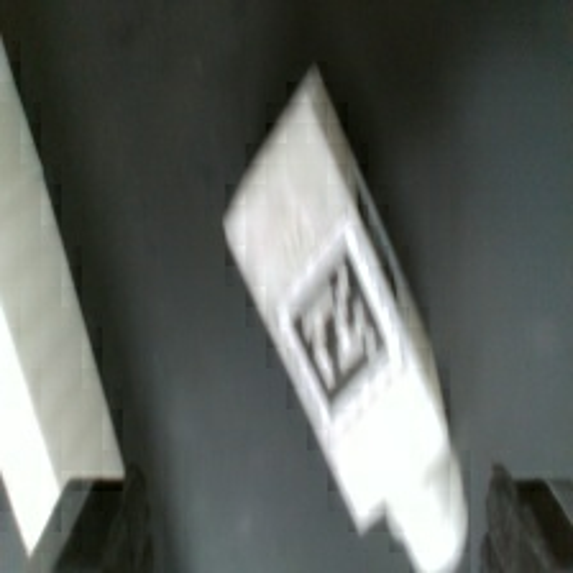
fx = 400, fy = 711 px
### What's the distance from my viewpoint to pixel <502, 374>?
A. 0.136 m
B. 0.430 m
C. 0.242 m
A.

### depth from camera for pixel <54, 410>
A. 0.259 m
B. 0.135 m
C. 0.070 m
B.

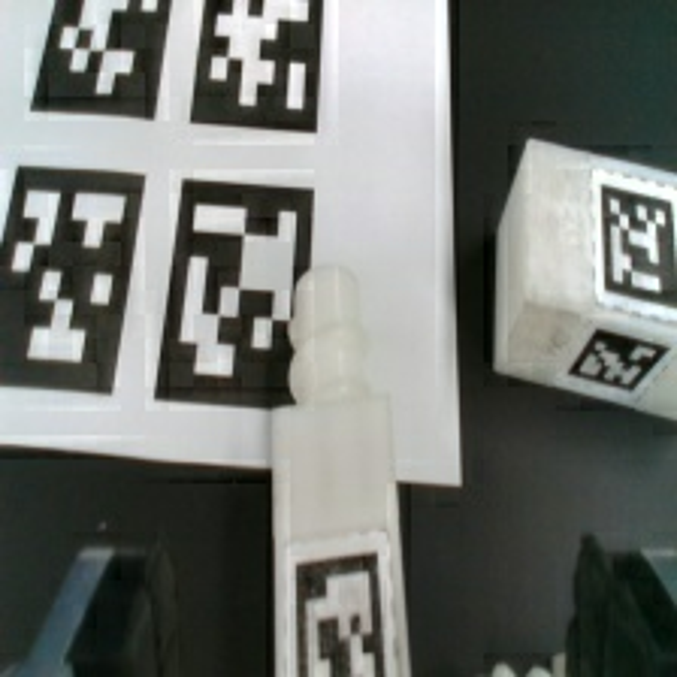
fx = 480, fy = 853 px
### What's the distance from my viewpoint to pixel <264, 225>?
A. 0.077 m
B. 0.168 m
B.

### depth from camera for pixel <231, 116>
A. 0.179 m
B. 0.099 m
A.

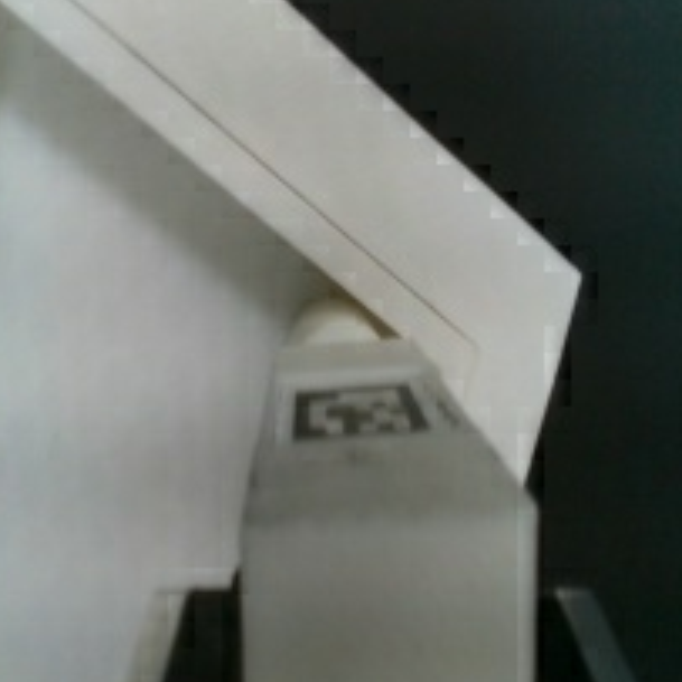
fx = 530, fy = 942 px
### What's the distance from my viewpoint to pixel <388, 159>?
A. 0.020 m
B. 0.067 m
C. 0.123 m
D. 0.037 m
C.

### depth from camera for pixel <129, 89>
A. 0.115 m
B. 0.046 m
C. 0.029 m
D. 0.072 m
A.

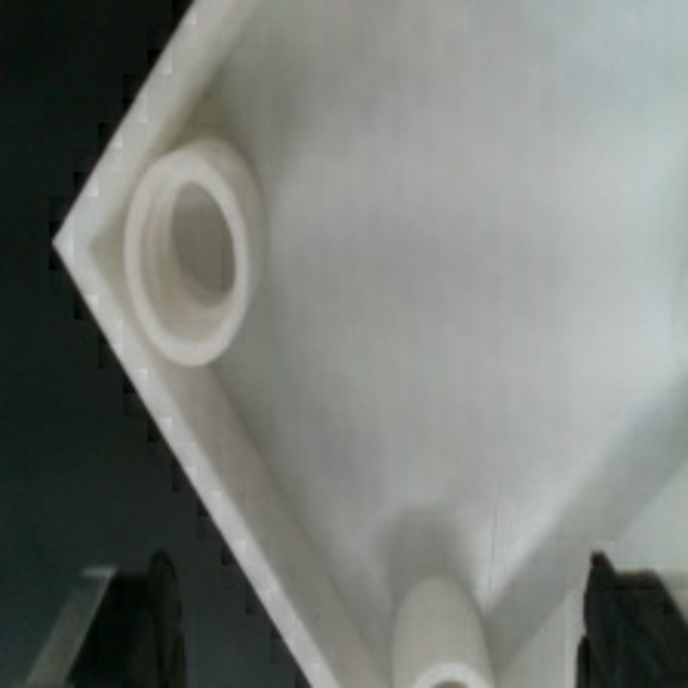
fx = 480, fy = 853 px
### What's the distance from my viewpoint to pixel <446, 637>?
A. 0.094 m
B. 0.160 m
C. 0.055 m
B.

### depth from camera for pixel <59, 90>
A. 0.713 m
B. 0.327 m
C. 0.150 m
C.

